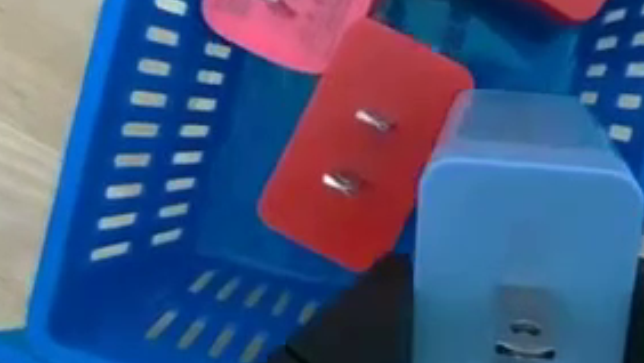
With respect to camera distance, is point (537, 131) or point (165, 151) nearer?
point (537, 131)

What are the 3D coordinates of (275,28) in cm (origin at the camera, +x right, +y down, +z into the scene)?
(-0.9, -3.2, 15.6)

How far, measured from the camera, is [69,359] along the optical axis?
0.516 ft

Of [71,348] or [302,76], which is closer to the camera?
[71,348]

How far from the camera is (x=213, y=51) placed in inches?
7.29

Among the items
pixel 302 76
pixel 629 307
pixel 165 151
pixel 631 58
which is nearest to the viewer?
pixel 629 307

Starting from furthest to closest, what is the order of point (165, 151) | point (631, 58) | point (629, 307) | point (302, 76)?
point (302, 76) > point (165, 151) > point (631, 58) > point (629, 307)

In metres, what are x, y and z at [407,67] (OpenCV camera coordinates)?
(0.018, -0.024, 0.153)

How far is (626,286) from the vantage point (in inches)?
3.39

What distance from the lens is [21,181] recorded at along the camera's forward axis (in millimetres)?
218

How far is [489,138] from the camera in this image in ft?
0.317

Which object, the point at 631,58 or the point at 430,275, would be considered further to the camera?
the point at 631,58

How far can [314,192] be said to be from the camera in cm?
15.8

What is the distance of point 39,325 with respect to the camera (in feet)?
0.512

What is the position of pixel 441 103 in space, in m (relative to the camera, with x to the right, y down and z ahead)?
(0.025, -0.016, 0.152)

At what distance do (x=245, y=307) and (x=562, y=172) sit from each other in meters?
0.117

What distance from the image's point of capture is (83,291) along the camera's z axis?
0.163 metres

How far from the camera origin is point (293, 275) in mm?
204

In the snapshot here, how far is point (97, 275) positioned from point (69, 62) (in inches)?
2.86

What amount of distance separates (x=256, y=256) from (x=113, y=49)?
76 millimetres

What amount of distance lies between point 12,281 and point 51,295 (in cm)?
7.5

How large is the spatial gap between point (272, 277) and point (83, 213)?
0.198 feet
